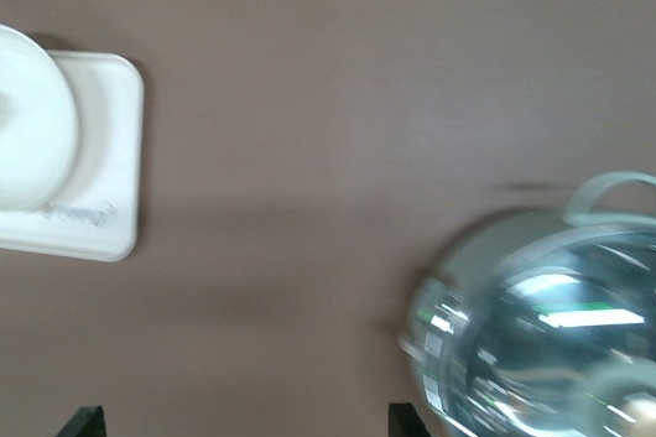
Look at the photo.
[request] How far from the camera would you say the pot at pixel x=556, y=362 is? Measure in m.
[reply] approx. 0.435 m
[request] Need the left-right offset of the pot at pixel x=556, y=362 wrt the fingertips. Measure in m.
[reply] right 0.267 m
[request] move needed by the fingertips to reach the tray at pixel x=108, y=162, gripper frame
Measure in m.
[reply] left 0.174 m, up 0.100 m, forward 0.379 m
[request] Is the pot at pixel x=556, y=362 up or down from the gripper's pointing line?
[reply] down
